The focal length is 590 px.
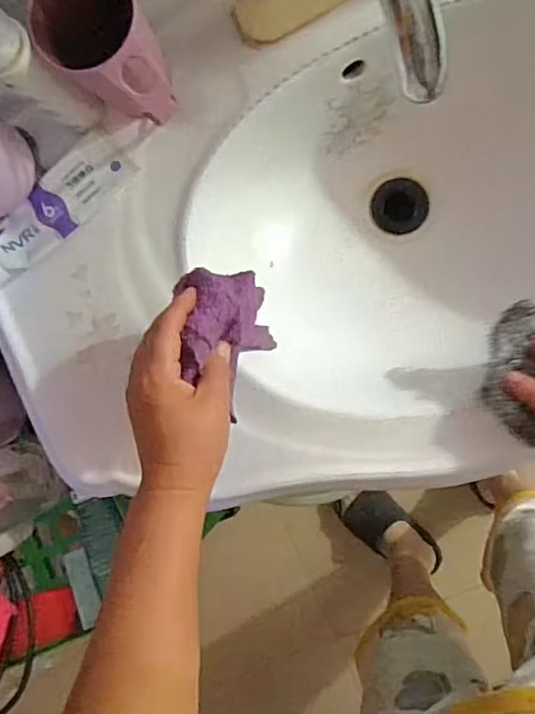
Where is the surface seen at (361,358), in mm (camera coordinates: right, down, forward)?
(86, 1, 547)

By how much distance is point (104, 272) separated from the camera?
52.4cm

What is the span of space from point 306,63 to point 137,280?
0.231 metres

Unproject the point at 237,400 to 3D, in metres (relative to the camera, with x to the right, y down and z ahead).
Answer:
(-0.025, 0.036, 0.496)

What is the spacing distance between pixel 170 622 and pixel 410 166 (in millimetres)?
484

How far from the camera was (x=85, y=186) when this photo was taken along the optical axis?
51.4 centimetres

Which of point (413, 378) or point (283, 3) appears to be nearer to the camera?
point (283, 3)

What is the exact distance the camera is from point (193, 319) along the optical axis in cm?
40.9

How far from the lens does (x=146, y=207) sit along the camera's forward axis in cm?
51.6

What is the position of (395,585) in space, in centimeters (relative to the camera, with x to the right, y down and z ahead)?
(22.0, 39.3, 102.8)

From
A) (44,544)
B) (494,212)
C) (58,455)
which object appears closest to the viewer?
(58,455)

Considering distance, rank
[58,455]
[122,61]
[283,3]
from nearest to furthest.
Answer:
1. [122,61]
2. [283,3]
3. [58,455]

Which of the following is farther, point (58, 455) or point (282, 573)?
point (282, 573)

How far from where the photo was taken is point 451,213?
614mm

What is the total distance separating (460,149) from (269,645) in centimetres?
100.8

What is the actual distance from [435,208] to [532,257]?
0.109 meters

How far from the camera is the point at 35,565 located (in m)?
0.656

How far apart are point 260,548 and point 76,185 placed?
0.894 metres

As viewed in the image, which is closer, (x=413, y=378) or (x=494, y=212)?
(x=413, y=378)

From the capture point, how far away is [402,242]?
63.8cm

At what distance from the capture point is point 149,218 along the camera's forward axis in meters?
0.518

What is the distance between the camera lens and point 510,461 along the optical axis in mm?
472

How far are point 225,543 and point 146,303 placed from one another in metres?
0.794
